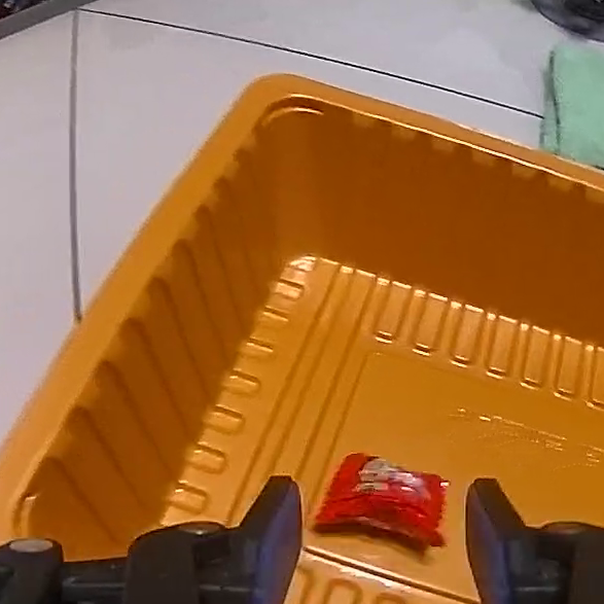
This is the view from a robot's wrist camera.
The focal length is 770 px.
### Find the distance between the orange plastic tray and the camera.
0.316 m

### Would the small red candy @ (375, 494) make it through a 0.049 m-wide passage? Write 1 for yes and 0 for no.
1

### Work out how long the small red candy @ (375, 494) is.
0.037 m

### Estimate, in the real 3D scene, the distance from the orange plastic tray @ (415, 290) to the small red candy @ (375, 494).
0.106 m

